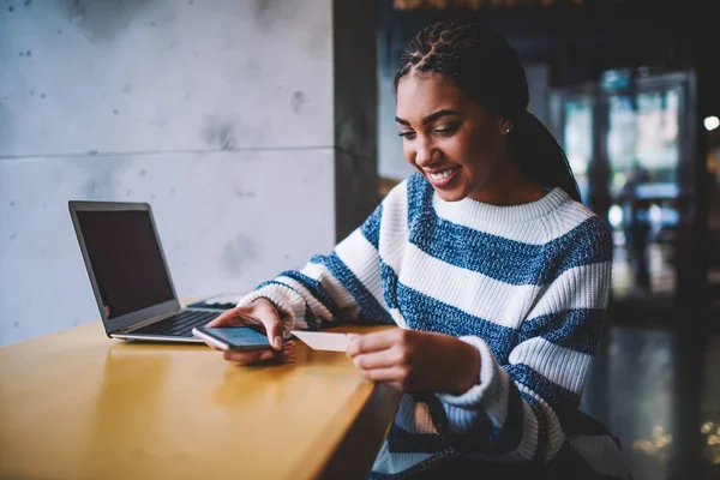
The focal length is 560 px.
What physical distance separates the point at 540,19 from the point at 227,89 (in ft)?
19.7

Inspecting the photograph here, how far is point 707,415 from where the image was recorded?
2.87m

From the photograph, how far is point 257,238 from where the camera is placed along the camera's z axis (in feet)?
6.10

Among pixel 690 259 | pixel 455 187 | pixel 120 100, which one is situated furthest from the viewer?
pixel 690 259

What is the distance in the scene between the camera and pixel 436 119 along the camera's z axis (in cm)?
102

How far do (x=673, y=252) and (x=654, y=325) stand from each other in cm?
239

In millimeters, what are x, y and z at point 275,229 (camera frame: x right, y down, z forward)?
(-278, -34, 1846)

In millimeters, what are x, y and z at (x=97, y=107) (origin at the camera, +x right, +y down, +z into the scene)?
(-885, -447, 1892)

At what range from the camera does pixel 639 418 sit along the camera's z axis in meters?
2.85

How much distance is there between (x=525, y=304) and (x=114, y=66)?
5.13 ft

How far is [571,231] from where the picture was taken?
1.07 metres

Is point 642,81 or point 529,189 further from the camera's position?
point 642,81

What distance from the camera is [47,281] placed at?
77.7 inches

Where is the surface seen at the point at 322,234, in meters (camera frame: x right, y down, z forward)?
(-0.12, -0.02, 1.81)

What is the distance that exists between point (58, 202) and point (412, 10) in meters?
5.69

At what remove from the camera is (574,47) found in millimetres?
7715

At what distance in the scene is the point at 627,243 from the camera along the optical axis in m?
7.84

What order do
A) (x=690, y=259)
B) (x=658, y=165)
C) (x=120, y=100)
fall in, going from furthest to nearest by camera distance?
1. (x=658, y=165)
2. (x=690, y=259)
3. (x=120, y=100)

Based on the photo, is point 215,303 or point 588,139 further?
point 588,139

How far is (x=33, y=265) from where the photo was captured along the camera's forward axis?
77.9 inches

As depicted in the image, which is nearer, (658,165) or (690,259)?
(690,259)

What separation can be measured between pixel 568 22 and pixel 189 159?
20.3ft

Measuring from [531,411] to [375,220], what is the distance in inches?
25.7
